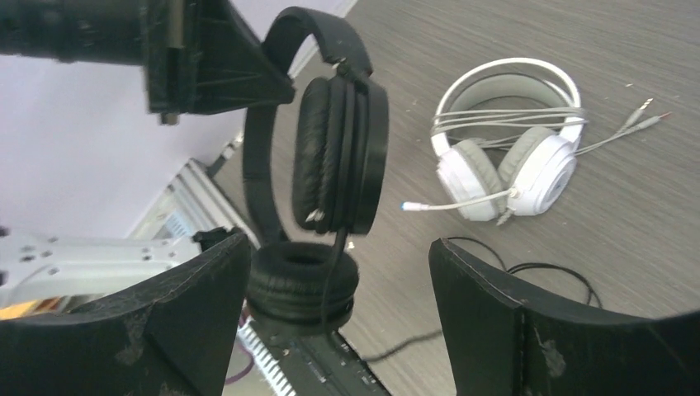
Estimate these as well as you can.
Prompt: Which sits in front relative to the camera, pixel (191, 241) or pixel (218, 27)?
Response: Pixel (218, 27), by the look of it.

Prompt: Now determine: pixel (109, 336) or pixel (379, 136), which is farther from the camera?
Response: Pixel (379, 136) lies farther out.

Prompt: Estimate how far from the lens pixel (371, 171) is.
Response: 13.9 cm, roughly.

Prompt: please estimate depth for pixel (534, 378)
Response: Pixel (534, 378) sits about 6.9 cm away.

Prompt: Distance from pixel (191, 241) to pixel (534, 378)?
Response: Just about 45.4 cm.

